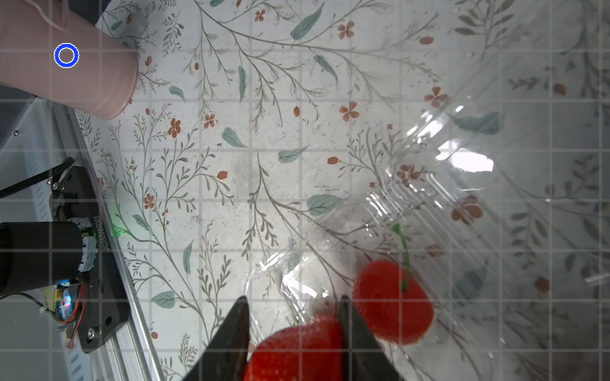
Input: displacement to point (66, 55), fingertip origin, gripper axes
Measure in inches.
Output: Left by 8.6 inches, then up by 4.0 inches, then forward by 6.6 inches
